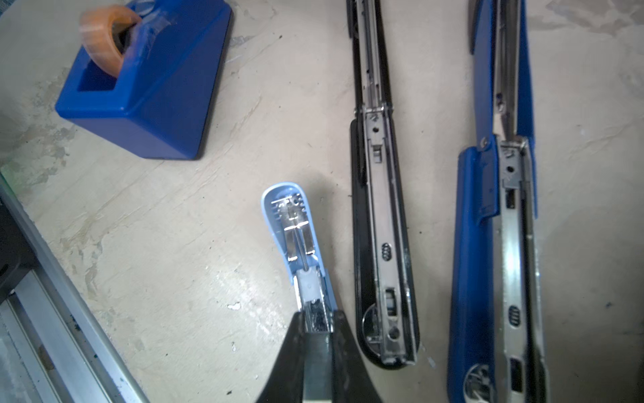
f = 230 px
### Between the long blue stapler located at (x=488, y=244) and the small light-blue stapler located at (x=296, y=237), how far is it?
10.9 cm

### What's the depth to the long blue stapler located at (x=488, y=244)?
12.6 cm

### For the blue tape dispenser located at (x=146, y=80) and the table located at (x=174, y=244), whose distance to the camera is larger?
the table

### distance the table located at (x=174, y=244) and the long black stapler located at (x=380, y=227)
15.9 cm

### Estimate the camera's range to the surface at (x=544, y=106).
15.5 cm

